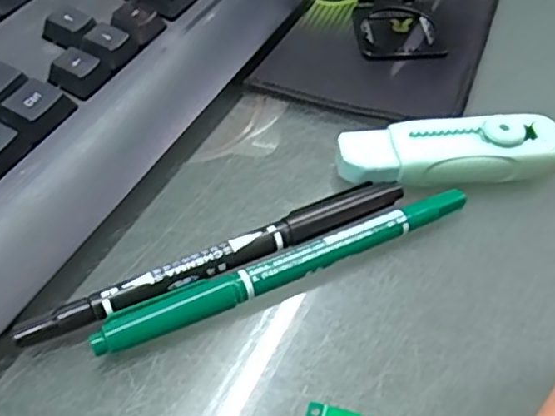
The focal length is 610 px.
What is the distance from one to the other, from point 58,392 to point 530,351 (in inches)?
5.88

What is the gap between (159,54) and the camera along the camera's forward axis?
0.845ft

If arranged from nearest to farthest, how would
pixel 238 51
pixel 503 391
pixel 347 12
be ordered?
pixel 503 391 → pixel 238 51 → pixel 347 12

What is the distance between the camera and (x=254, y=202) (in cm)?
23.5

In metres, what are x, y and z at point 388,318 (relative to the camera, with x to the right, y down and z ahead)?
(0.037, 0.037, 0.205)

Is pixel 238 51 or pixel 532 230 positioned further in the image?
pixel 238 51

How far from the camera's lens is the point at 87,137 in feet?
0.742

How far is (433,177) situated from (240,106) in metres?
0.092

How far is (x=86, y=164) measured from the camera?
0.723ft

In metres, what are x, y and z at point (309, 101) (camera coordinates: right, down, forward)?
(0.014, -0.047, 0.272)

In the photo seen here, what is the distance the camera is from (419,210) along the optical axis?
8.85 inches

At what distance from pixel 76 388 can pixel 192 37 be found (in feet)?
0.511

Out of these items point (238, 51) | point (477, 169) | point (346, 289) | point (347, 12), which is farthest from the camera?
point (347, 12)

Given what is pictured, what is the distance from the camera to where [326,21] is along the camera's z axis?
1.024 feet

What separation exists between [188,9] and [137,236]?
112mm

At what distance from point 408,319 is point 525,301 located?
0.042 m

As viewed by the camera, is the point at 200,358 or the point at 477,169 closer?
the point at 200,358

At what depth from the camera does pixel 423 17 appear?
1.017 feet

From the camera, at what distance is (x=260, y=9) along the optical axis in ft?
0.970

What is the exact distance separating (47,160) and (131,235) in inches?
1.58

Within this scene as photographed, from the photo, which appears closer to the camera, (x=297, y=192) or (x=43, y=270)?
(x=43, y=270)

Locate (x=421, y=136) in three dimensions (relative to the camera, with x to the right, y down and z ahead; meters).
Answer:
(0.056, -0.028, 0.240)

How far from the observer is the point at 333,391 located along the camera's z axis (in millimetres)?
188
